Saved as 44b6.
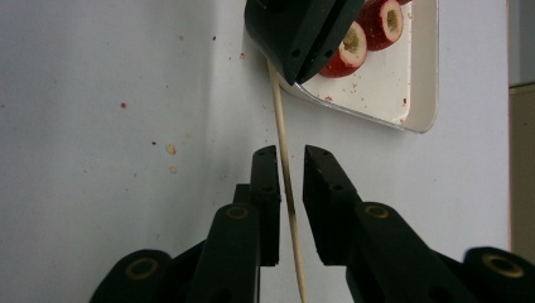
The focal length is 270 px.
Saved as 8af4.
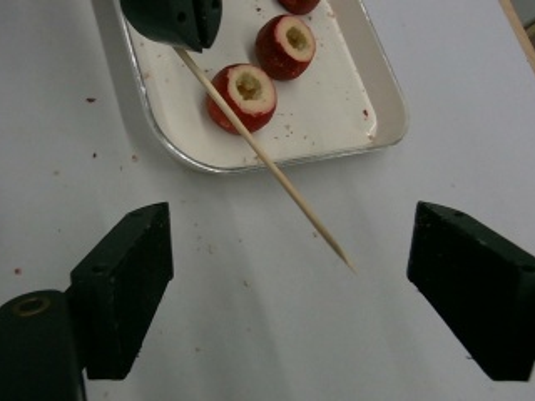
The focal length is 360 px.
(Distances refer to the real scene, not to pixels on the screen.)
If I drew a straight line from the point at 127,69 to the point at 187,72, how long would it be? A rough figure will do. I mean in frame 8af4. The estimated distance from the point at 187,72 to the point at 127,69 is 1 inch.
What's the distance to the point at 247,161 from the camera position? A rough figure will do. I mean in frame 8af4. Along the camera's viewing axis, the point at 247,161 is 7 inches out.
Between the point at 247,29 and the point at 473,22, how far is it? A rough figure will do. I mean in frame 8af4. The vector from the point at 473,22 to the point at 247,29 has a length of 10 inches.
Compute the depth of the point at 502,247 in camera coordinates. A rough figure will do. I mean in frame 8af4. The point at 502,247 appears at a camera distance of 3 inches.
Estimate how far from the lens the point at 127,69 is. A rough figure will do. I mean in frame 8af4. The point at 127,69 is at a depth of 6 inches.
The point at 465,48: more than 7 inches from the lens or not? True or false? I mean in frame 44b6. True
